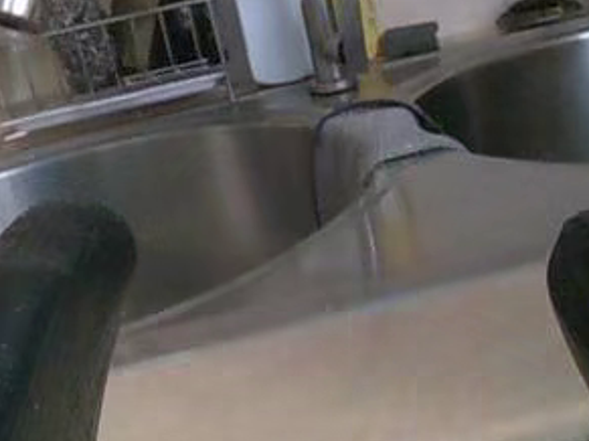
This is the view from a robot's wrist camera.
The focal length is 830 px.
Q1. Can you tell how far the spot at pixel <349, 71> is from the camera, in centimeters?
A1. It's roughly 63.5 centimeters from the lens.

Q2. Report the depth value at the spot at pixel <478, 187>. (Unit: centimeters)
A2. It's roughly 37.0 centimeters from the lens.

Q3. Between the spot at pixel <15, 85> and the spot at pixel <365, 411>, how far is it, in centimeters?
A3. Estimated: 56.6 centimeters.

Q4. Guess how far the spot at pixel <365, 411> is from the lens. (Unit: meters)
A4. I'd say 0.209 meters.

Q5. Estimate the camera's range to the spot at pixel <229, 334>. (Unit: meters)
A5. 0.266 meters.

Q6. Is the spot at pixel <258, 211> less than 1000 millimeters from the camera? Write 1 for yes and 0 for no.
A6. 1

